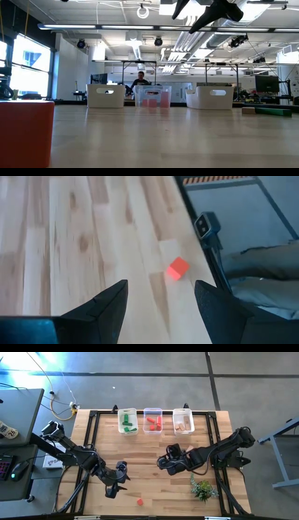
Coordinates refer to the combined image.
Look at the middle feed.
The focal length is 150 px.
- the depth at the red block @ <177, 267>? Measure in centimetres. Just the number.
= 28.3
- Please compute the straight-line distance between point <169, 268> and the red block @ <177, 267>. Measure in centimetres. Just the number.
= 1.7
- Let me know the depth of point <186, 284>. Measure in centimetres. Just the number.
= 30.8
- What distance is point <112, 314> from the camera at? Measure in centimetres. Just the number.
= 7.1
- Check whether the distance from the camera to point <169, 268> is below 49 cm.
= yes
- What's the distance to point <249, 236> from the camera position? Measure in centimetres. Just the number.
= 142.2
